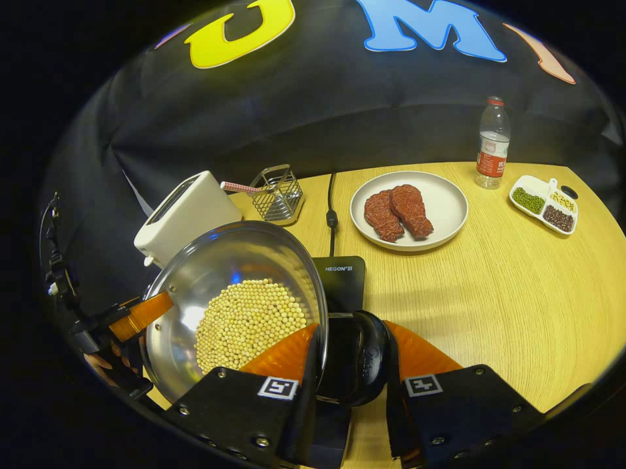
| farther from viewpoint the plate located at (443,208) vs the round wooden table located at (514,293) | plate |
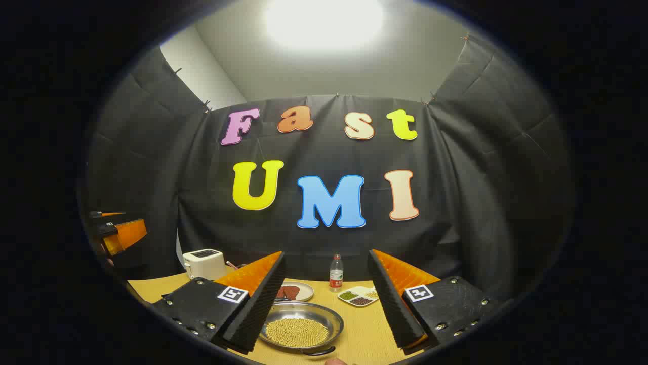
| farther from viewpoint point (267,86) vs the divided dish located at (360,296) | point (267,86) |
